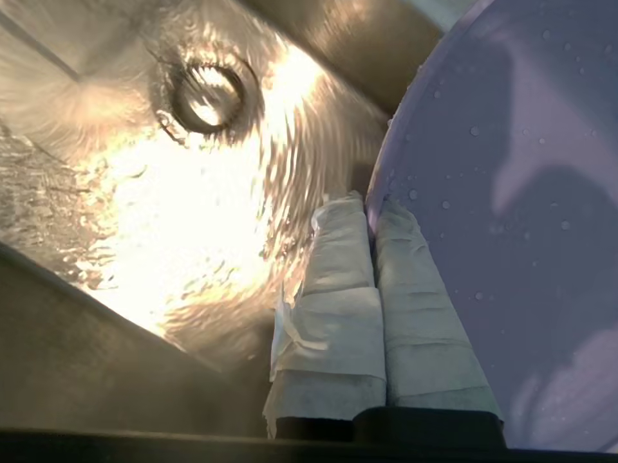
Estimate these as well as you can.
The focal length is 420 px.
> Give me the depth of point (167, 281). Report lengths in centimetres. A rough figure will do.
Roughly 49cm.
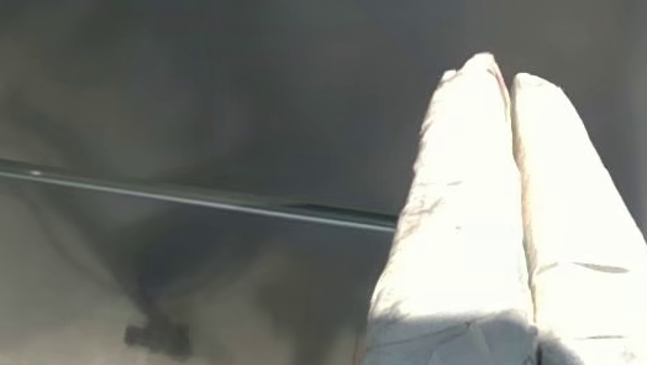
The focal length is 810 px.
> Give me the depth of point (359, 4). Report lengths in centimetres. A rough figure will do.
Roughly 33cm.
